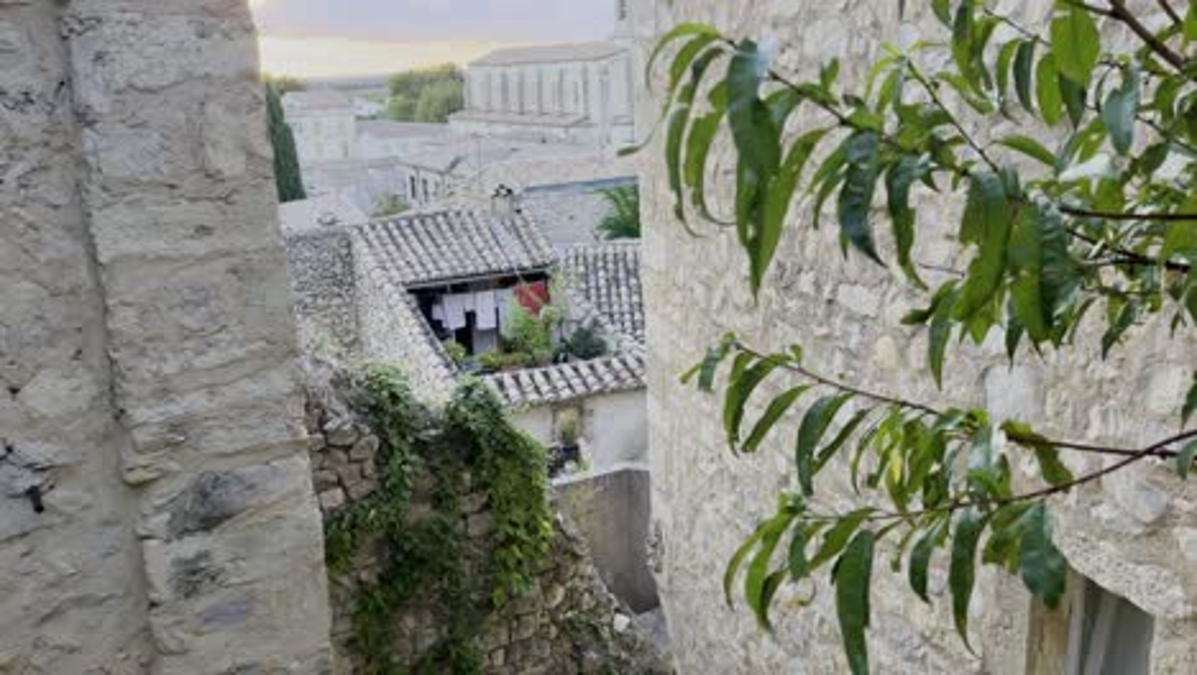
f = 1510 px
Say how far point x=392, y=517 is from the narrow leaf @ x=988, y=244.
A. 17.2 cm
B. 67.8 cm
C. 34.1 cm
B
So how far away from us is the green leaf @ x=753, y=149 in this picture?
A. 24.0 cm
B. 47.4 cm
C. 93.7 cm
C
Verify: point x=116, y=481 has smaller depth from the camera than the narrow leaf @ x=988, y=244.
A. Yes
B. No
B
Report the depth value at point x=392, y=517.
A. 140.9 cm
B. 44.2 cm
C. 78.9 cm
A
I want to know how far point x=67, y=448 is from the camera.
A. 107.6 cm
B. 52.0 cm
A
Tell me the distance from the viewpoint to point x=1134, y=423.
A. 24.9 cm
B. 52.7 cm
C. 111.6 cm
C
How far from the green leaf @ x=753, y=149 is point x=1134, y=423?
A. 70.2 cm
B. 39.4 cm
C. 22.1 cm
B
